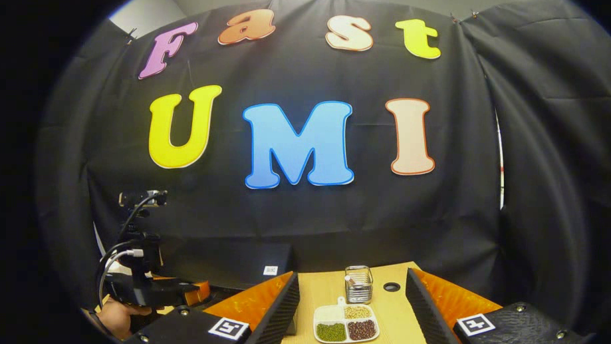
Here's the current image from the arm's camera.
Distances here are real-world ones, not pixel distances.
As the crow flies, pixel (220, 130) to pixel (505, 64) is 120 cm.
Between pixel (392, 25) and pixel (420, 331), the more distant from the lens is pixel (392, 25).
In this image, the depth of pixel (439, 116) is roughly 66 cm.
